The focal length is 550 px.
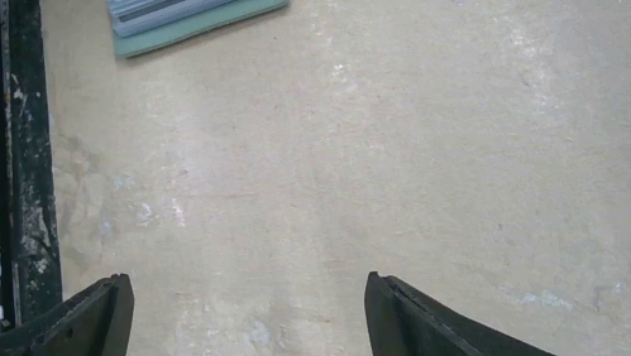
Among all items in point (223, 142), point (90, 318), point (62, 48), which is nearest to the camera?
point (90, 318)

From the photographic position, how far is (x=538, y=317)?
0.25 meters

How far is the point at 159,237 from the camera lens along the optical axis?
0.28 meters

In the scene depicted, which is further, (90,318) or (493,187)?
(493,187)

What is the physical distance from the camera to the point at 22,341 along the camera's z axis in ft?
0.29

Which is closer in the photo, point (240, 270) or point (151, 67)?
point (240, 270)

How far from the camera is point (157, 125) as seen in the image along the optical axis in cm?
29.9

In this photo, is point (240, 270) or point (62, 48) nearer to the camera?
point (240, 270)

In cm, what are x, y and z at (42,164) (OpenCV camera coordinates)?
(-16.0, -0.8, 30.5)

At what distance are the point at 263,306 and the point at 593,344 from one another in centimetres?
14.5

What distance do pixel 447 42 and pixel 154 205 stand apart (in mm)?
175

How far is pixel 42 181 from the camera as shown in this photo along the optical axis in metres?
0.30

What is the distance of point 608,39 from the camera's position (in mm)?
277

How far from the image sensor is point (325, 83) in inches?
11.45

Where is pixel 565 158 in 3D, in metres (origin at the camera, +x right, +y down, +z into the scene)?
(0.115, -0.009, 0.266)

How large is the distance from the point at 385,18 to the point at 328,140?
0.07 meters

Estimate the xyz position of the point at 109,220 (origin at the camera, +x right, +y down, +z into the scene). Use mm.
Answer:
(-113, 23, 290)

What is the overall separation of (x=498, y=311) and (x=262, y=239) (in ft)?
0.37

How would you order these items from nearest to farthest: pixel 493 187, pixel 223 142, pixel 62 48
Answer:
pixel 493 187 → pixel 223 142 → pixel 62 48

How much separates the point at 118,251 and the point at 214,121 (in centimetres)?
8.7

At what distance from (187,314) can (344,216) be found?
3.66 inches

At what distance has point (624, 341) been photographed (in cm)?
24.6

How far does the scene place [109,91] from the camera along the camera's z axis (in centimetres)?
30.8
